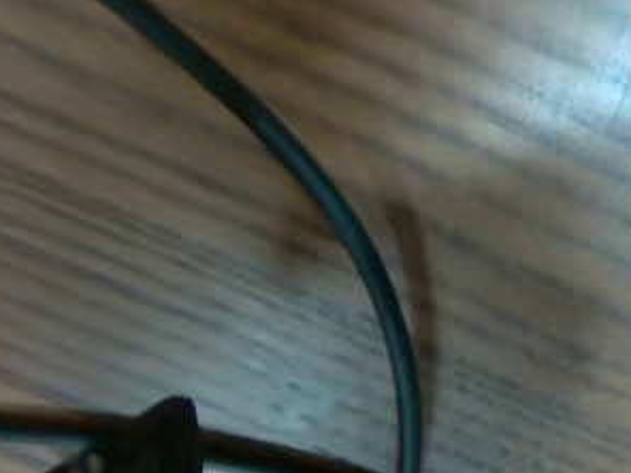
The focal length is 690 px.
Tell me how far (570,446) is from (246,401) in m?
0.06

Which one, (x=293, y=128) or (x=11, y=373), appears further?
(x=11, y=373)

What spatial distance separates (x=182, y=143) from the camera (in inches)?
4.69

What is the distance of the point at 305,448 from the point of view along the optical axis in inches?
5.27

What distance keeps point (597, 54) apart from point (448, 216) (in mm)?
36

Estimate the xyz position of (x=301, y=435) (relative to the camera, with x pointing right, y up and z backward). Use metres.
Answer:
(-0.002, -0.037, -0.133)

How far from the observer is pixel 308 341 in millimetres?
127

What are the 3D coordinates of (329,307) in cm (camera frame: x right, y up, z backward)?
(0.3, -1.2, -12.4)

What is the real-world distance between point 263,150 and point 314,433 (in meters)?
0.05

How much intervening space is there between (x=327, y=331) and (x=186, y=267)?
27mm

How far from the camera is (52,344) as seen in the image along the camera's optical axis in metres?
0.14

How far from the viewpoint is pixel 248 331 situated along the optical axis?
0.13m

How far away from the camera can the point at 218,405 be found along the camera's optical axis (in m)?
0.13

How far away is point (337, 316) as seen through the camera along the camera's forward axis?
12.4 cm

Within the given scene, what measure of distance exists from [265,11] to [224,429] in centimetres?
7.5

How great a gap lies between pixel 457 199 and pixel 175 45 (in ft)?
0.17

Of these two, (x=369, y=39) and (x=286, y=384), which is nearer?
(x=369, y=39)

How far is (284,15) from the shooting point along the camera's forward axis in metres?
0.11

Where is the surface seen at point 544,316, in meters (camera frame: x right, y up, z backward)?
(0.040, -0.014, -0.117)

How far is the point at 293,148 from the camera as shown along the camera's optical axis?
0.377ft
